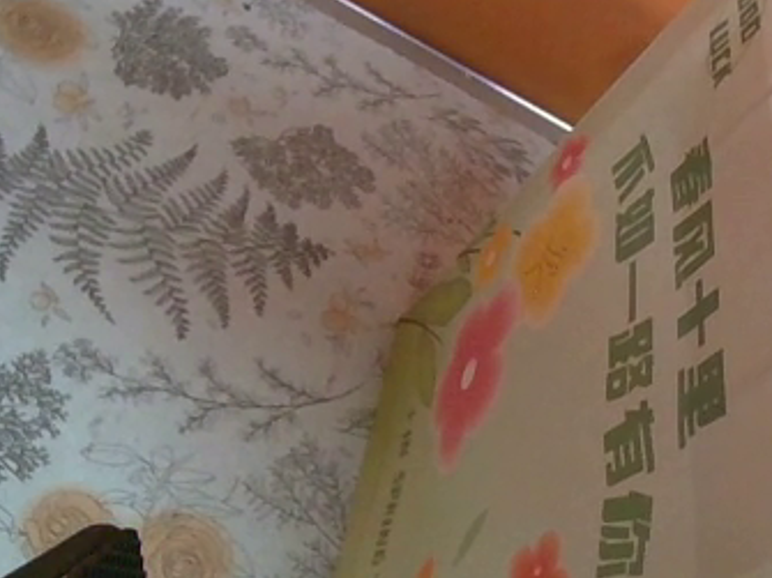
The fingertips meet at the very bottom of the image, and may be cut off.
How far must the jaws travel forward to reach the level of the paper bag seen at 648,450? Write numbers in words. Answer: ten centimetres
How far is the paper bag seen at 648,450 laterally from where the fingertips are? Write numbers in words. Answer: three centimetres to the right
